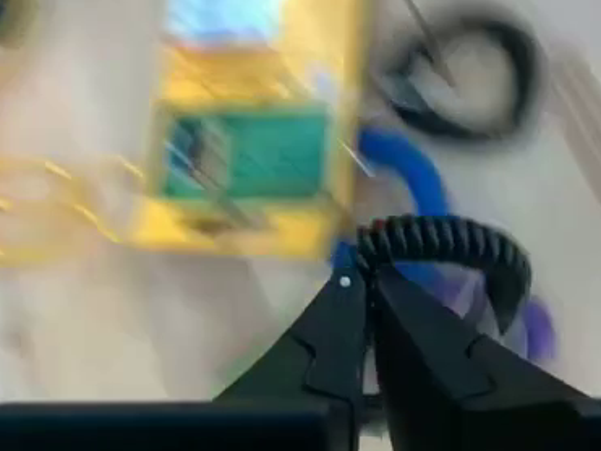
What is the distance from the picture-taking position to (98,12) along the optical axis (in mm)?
211

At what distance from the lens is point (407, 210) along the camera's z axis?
0.577ft

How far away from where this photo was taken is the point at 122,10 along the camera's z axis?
209mm

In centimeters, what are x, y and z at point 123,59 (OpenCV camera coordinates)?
(-6.8, -6.4, 20.6)

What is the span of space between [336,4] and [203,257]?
9.6 centimetres

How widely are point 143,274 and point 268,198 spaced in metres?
0.06

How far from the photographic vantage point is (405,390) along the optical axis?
83 mm

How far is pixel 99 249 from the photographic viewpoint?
198mm

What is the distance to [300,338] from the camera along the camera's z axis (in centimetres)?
7.6

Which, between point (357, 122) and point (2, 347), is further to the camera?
point (2, 347)

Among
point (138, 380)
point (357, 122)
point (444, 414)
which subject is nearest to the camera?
point (444, 414)

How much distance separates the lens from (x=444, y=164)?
0.17 m

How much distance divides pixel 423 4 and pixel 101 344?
16.6cm

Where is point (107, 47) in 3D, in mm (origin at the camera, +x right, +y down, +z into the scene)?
(-75, -69, 208)

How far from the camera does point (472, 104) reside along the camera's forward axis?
0.18 meters

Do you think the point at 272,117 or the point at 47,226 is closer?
the point at 272,117

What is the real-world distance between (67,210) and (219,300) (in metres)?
0.07
